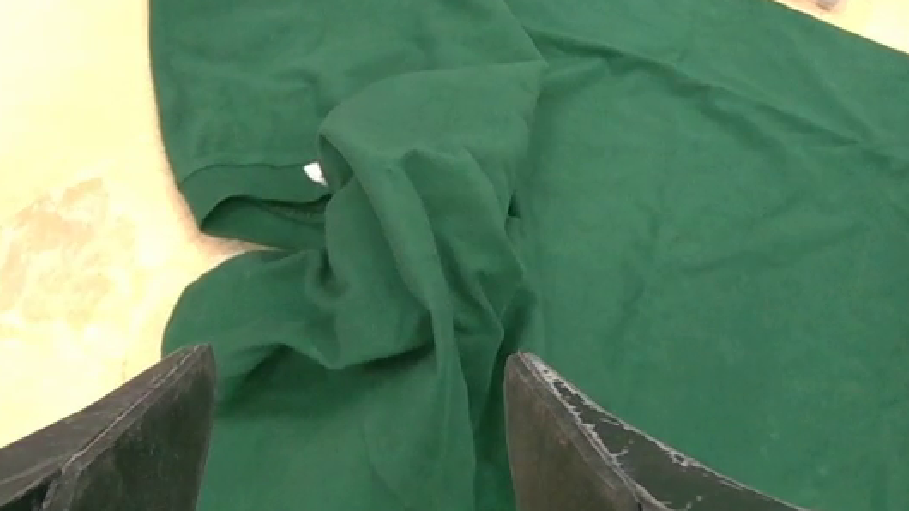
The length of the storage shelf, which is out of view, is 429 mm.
> you're the gripper. is the bunched cloth at pixel (414,225) less than 0.2 meters from your fingertips?
Yes.
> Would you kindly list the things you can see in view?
Green cloth, two dark gripper fingers, pale surface
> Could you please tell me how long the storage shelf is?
The storage shelf is 429 mm long.
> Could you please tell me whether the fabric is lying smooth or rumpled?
Rumpled and partly bunched up
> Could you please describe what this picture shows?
A rumpled green cloth with a small white tag lies on a pale surface, with two dark, worn gripper fingers at the bottom of the view.
